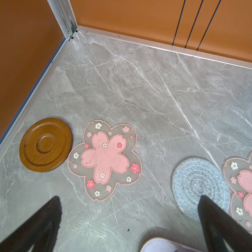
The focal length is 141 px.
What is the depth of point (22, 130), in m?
0.324
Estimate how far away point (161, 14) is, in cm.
36.8
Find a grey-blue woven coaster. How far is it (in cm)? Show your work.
Pixel: (194, 183)
Opposite edges: (174, 198), (224, 178)
Apparent size = sqrt((224 - 174)^2 + (198 - 178)^2) = 54 px
Physical size ≈ 10.4 cm
Depth = focal length * physical size / apparent size = 141 * 10.4 / 54 = 27.2 cm
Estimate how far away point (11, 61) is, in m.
0.336
